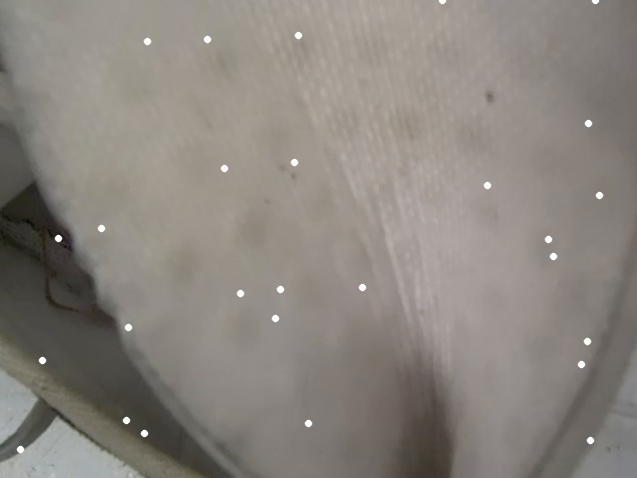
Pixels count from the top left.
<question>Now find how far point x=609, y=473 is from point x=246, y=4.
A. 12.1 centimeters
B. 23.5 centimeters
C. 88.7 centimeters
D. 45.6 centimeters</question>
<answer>B</answer>
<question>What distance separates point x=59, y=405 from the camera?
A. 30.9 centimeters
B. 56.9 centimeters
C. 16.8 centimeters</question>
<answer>C</answer>
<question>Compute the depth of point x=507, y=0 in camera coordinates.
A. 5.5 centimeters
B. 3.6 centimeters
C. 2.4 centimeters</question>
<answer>A</answer>
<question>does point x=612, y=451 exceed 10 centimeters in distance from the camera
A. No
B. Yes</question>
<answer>B</answer>
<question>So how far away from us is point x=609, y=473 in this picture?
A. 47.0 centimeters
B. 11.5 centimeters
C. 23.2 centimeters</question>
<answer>C</answer>
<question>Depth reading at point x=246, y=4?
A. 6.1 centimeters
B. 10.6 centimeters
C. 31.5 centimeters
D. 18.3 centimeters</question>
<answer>A</answer>
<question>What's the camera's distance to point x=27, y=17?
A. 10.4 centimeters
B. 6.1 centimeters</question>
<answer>B</answer>
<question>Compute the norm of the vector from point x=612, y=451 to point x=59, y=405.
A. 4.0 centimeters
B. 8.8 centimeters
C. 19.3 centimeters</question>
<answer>C</answer>
